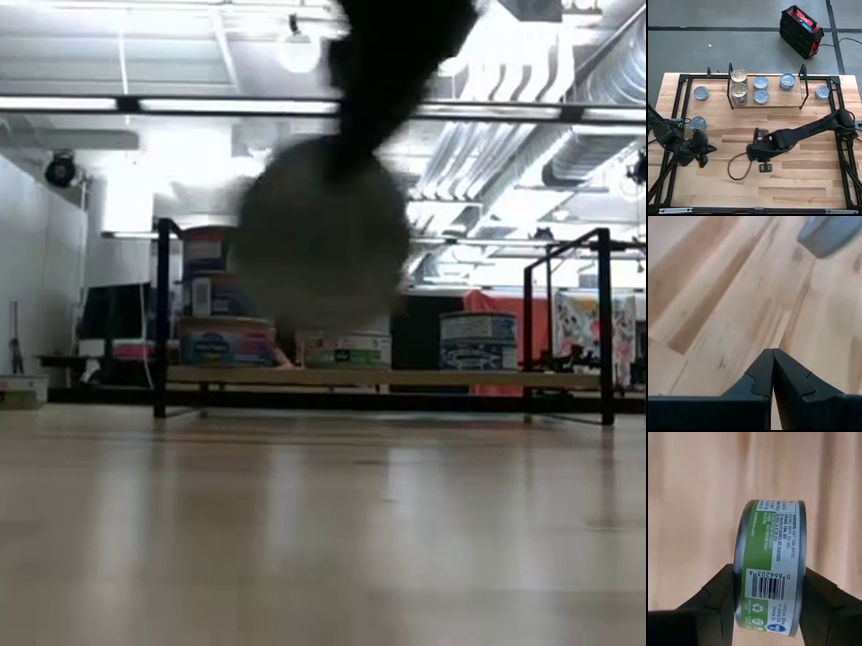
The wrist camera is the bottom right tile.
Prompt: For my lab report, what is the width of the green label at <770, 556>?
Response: 2.5cm, roughly.

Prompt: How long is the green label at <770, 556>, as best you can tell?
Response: I'd say 6.7cm.

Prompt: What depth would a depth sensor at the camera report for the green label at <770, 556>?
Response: It's about 8.7cm away.

